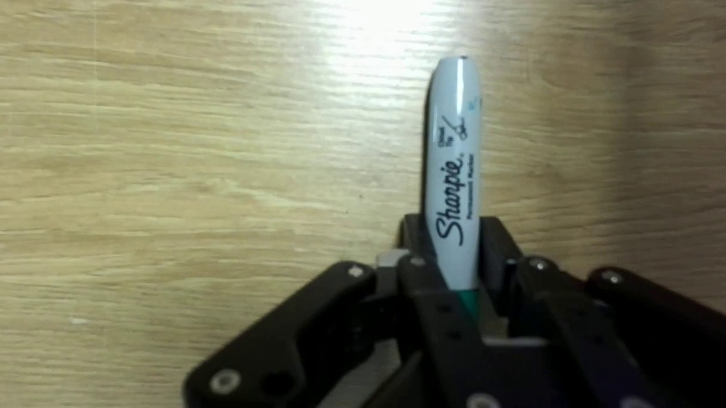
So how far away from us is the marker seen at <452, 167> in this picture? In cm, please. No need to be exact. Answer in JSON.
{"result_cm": 16}
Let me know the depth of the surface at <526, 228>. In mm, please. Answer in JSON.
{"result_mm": 177}
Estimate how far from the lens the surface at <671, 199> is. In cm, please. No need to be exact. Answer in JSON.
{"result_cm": 18}
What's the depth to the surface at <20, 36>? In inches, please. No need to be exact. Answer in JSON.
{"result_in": 6}
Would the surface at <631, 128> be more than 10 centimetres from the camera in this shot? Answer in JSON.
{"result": true}
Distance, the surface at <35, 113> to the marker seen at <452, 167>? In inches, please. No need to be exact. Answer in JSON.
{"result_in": 6}
